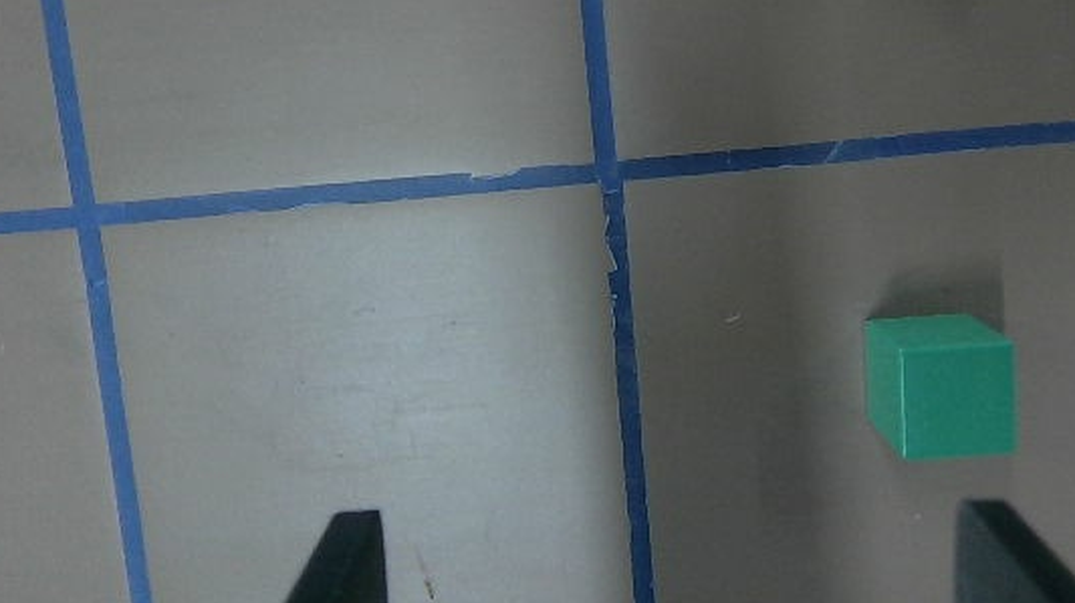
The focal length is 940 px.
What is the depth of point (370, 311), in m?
0.433
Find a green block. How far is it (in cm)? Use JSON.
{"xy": [940, 370], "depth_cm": 38.9}
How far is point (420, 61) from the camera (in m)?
0.420
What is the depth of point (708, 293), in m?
0.435
